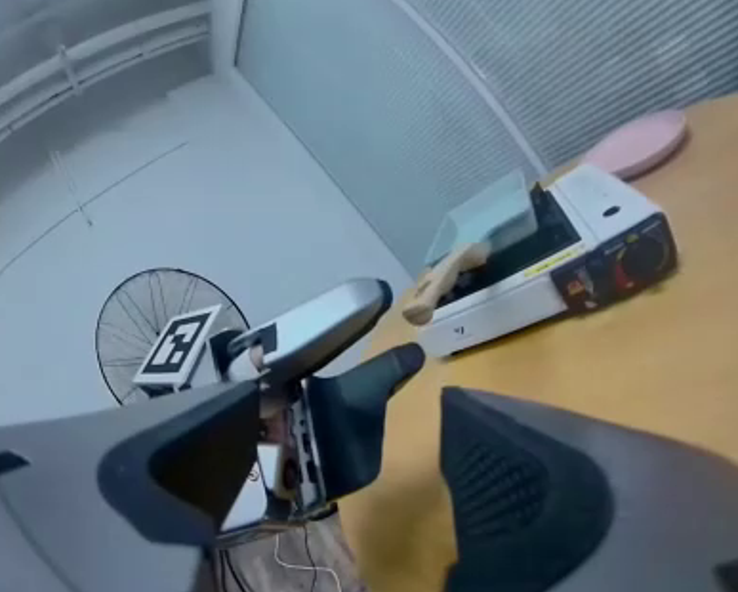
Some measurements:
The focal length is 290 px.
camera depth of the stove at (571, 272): 278 mm
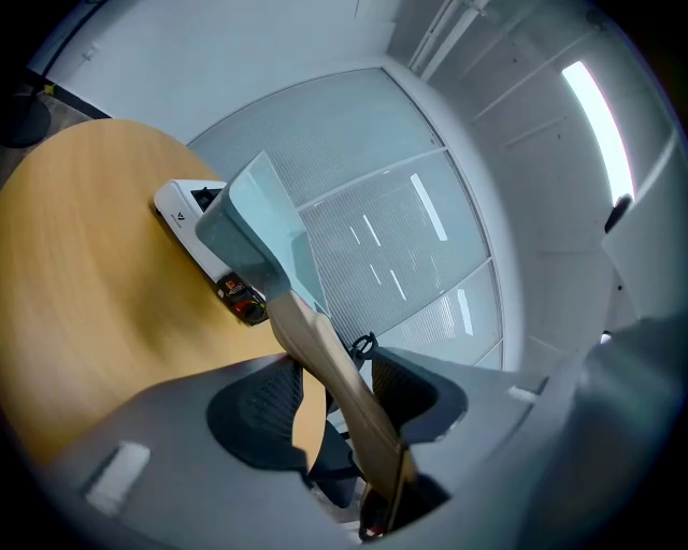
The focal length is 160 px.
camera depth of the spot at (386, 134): 997 mm
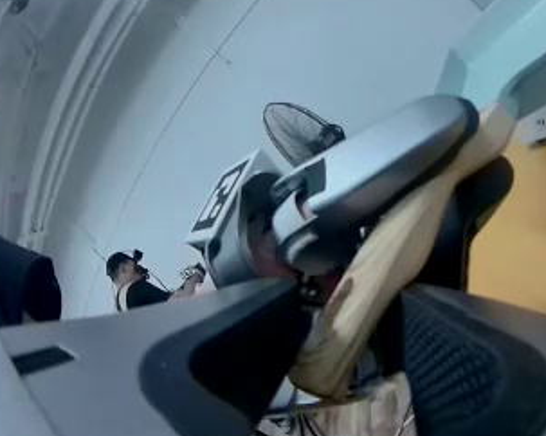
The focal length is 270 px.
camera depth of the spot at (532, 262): 226 mm
